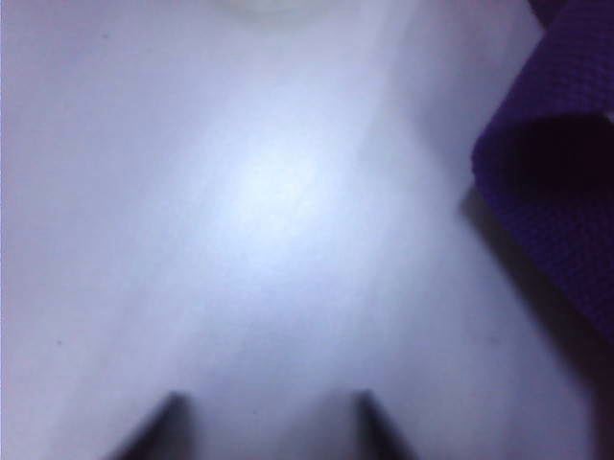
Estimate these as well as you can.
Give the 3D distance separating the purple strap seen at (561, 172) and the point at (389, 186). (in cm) 4.1 centimetres
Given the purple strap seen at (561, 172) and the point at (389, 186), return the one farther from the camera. the point at (389, 186)
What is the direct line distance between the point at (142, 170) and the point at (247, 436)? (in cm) 7.5 centimetres
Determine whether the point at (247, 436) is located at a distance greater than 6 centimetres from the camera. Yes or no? yes
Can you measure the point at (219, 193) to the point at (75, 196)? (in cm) 3.9 centimetres
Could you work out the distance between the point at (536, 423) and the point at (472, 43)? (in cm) 10.4 centimetres
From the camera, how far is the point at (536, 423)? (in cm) 10.5 centimetres
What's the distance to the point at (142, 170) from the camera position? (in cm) 12.2 centimetres
